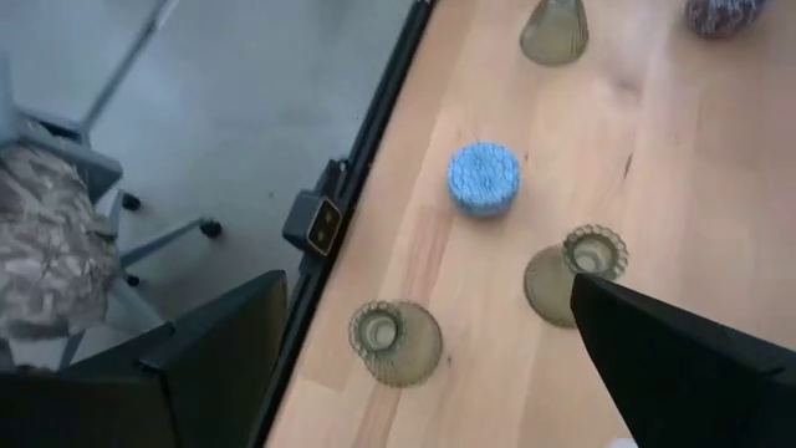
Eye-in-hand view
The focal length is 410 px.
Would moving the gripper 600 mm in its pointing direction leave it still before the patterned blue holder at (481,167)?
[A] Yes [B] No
[B]
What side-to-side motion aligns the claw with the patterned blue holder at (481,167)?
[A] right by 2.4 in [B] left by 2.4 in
[A]
